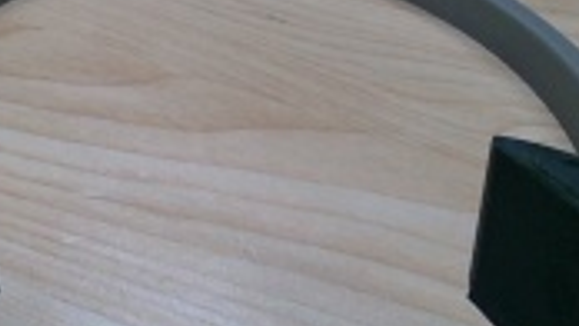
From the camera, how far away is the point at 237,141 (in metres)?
0.200

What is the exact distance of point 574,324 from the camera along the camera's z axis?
0.085 metres

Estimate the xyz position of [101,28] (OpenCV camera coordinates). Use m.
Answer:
(-0.061, -0.044, 0.228)

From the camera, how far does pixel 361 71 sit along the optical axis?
0.230 metres

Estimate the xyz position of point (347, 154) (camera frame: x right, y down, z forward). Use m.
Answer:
(0.015, -0.002, 0.203)

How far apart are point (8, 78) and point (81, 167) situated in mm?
44

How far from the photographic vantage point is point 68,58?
0.215 metres

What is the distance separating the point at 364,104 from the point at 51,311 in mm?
110

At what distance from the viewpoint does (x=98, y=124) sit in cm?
19.7

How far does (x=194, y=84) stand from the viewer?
0.214 m

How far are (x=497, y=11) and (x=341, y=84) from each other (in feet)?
0.194

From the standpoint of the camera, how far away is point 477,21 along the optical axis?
24.8 cm

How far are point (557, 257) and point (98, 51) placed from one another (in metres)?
0.166

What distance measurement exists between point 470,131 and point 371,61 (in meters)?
0.039

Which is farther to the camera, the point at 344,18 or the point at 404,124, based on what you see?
the point at 344,18

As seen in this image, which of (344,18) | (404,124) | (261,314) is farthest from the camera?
(344,18)

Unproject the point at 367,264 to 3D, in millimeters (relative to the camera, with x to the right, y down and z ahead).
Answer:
(18, 24, 177)

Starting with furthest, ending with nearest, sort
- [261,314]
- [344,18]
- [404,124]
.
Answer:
[344,18]
[404,124]
[261,314]

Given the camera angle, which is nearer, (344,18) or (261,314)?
(261,314)

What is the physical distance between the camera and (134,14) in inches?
9.26

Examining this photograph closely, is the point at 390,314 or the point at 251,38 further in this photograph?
the point at 251,38

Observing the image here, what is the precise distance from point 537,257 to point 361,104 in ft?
0.431

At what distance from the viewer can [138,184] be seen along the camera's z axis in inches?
7.22
